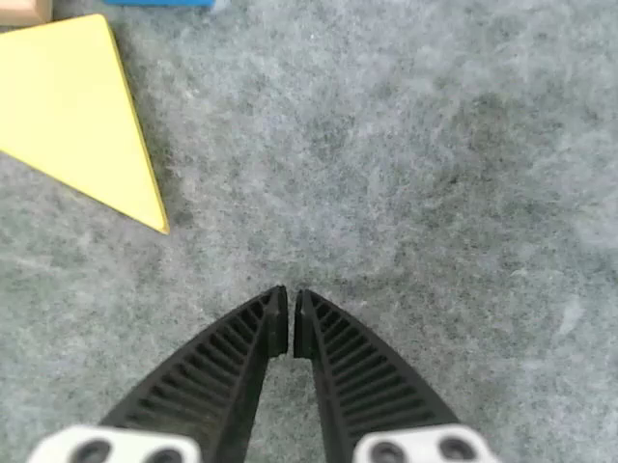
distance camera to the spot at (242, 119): 0.139 m
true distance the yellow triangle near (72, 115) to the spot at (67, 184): 0.020 m
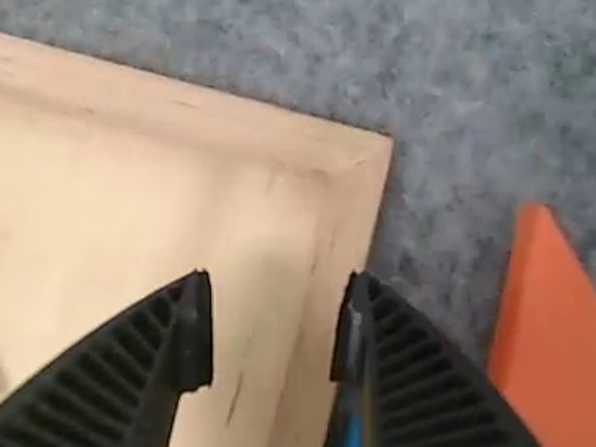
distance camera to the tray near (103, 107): 0.135 m
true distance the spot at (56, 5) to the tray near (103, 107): 0.028 m
